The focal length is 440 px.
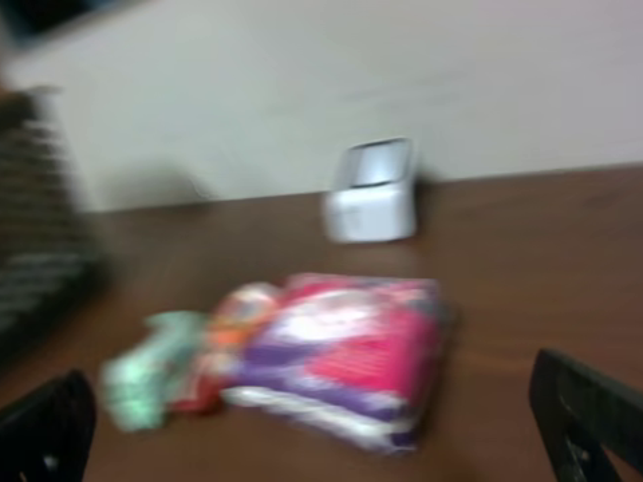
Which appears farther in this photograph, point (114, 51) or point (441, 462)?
point (114, 51)

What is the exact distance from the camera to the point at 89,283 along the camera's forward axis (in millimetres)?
607

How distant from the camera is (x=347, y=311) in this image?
31.6 cm

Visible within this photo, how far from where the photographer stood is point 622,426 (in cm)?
7.1

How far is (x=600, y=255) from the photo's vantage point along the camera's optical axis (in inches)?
15.29

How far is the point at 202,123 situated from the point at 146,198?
26.2 cm

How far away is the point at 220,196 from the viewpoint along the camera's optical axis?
819mm

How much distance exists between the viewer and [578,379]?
8.1 centimetres

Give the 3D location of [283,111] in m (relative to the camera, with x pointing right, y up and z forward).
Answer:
(-0.060, 0.200, 0.669)

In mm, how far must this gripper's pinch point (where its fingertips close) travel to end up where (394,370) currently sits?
187

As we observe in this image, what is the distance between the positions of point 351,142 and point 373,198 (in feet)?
0.60

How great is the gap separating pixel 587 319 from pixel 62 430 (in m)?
0.35

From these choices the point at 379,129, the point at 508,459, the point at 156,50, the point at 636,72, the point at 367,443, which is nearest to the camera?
the point at 508,459

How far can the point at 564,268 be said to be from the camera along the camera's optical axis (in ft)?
1.27

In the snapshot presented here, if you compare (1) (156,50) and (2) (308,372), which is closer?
(2) (308,372)

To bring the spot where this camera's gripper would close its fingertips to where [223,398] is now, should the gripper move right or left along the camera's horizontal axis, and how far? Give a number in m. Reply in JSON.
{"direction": "left", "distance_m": 0.078}

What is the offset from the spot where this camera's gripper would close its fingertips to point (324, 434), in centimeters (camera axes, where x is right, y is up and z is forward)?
(0.7, -10.2, 21.1)

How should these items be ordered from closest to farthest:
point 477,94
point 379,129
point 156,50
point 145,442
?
1. point 145,442
2. point 477,94
3. point 379,129
4. point 156,50

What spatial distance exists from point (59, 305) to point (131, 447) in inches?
12.26

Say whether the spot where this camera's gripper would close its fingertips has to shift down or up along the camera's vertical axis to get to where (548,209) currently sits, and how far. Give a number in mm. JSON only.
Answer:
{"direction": "up", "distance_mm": 68}

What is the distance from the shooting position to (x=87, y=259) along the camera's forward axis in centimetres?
60.1

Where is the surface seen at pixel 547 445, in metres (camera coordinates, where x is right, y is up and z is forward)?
(0.047, -0.043, 0.092)

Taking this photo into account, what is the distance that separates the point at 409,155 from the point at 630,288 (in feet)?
0.86

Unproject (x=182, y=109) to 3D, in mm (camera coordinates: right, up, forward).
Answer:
(-243, 231, 746)

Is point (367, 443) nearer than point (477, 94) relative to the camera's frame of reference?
Yes

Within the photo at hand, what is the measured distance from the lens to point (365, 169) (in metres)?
0.54

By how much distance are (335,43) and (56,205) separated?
428 millimetres
